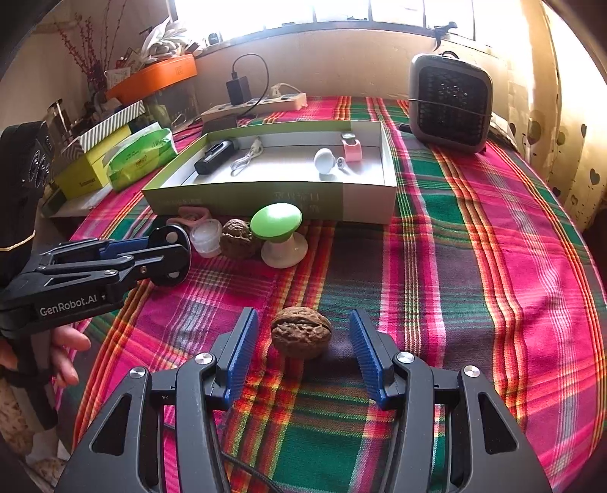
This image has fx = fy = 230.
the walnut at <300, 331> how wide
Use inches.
Approximately 1.1 in.

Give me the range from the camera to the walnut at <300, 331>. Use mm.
Approximately 104 mm.

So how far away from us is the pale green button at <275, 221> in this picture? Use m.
Approximately 0.144 m.

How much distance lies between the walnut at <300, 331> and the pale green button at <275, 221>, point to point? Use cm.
Approximately 7.0 cm.

